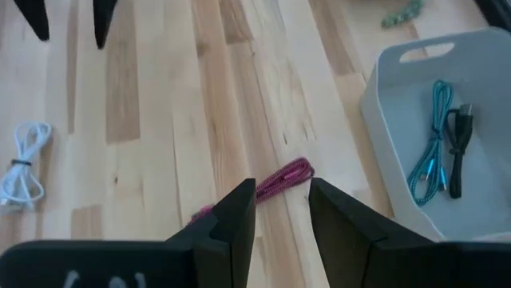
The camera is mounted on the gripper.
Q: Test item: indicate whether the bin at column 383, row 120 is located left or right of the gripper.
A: right
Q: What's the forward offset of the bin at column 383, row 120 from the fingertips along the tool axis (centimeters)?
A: ~16.0 cm
